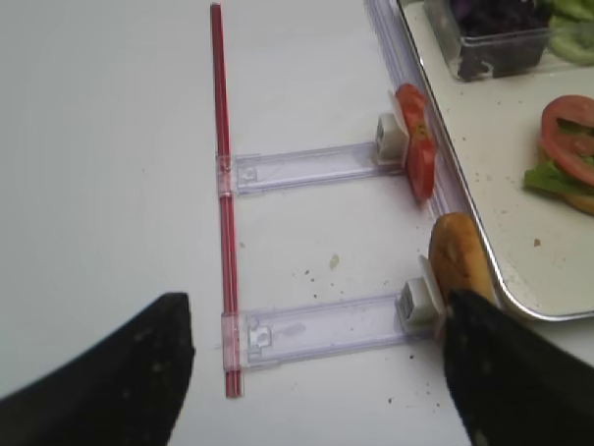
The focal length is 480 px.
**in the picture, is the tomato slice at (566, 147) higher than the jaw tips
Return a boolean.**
True.

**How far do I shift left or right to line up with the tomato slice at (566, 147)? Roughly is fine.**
Something like 19 cm to the right.

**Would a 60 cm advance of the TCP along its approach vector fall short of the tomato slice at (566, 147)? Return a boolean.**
false

